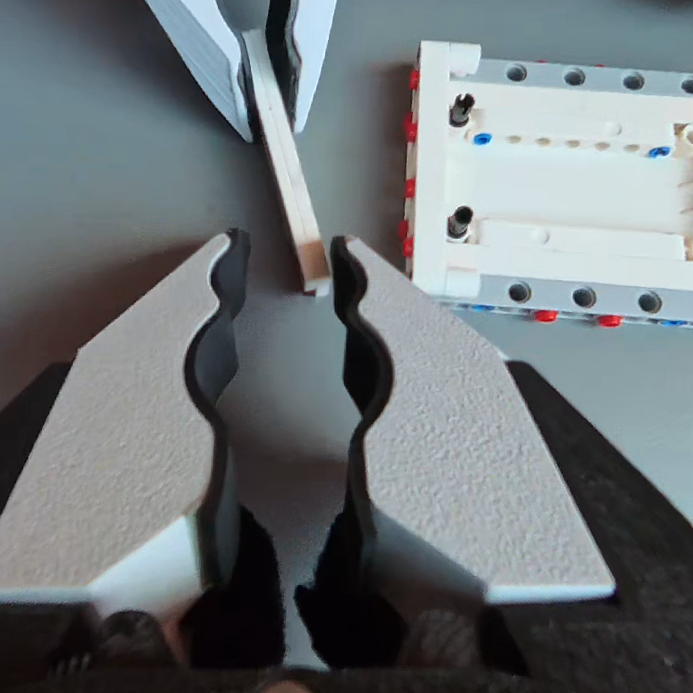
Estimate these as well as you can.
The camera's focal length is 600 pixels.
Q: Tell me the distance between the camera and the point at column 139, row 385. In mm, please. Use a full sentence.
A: The camera is separated from the point at column 139, row 385 by 88 millimetres.
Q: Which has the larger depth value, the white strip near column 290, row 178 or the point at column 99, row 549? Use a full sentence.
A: Measured from the camera, the farther of the white strip near column 290, row 178 and the point at column 99, row 549 is the white strip near column 290, row 178.
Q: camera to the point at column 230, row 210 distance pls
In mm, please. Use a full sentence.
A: Seen from the camera, the point at column 230, row 210 lies at a depth of 161 millimetres.
